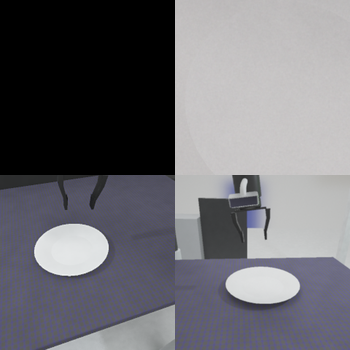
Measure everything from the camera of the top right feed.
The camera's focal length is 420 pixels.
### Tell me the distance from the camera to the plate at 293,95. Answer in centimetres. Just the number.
27.4

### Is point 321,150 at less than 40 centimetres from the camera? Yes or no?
Yes

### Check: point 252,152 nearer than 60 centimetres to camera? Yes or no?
Yes

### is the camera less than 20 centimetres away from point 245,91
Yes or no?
No

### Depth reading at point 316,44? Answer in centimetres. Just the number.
26.4

